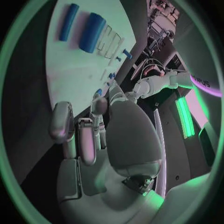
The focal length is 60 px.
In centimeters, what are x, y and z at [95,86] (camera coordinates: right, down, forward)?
(-6.9, -9.8, 28.3)

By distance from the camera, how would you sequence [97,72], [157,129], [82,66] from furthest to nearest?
[157,129]
[97,72]
[82,66]

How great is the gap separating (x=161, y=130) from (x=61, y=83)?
100.41 inches

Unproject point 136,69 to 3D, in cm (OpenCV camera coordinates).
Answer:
(65.5, -86.0, 136.1)

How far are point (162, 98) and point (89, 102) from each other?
2956 mm

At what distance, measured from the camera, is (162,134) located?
5.337 ft

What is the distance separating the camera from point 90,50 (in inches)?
3.73

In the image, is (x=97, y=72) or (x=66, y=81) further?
(x=97, y=72)

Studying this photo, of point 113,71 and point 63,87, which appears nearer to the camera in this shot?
point 63,87

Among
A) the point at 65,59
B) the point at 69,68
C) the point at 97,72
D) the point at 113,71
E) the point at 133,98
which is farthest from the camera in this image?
the point at 133,98

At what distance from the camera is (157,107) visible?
2397 millimetres

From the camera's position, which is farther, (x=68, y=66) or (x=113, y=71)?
(x=113, y=71)

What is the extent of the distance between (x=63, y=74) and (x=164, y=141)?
7.653ft

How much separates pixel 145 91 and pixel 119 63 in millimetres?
218

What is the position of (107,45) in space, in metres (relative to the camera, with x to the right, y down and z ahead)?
(-0.009, -0.148, 0.137)

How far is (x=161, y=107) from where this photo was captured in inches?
85.96

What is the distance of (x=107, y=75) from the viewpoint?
299 millimetres

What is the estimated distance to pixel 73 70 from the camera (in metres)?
0.128

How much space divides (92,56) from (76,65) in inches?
1.99

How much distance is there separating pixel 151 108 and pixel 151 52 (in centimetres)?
259.2

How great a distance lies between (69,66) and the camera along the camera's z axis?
0.113 metres

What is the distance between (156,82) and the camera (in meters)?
0.349

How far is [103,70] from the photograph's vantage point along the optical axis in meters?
0.243
